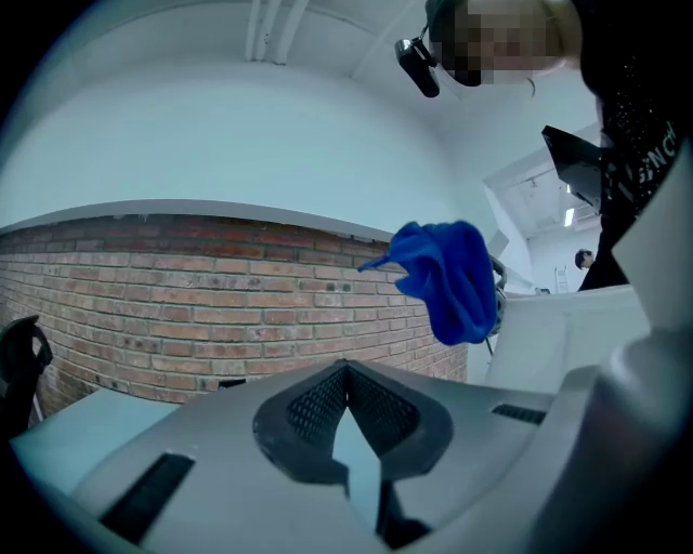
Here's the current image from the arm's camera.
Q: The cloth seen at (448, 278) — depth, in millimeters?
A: I'd say 124 mm.
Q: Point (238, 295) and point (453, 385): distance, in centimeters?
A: Estimated: 61.1 cm.
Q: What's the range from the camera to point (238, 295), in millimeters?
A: Close to 507 mm.
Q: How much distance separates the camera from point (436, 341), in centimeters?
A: The camera is 90.6 cm from point (436, 341).
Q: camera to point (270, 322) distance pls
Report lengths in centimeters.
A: It's roughly 53.9 cm from the lens.
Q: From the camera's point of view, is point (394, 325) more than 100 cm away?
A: no
